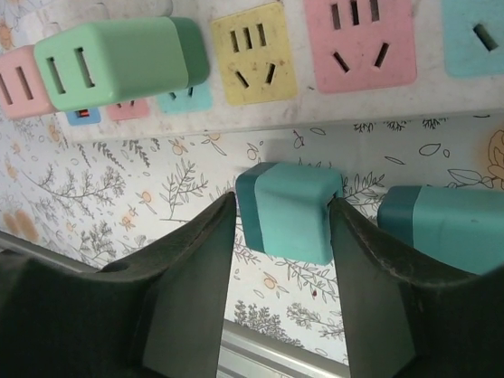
(1) Choose up or down. In the frame, which way is the teal plug at pixel x=298, y=213 from the green plug at pixel x=113, y=61?
a: up
b: down
Solution: b
(2) To bring the teal plug at pixel x=298, y=213 to the green plug at pixel x=113, y=61, is the motion to the right or to the left in the image?
a: left
b: right
Solution: a
